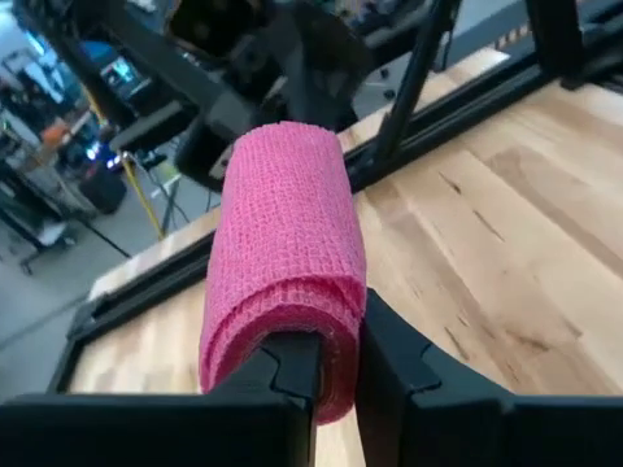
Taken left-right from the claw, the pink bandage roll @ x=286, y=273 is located 1.2 cm to the left.
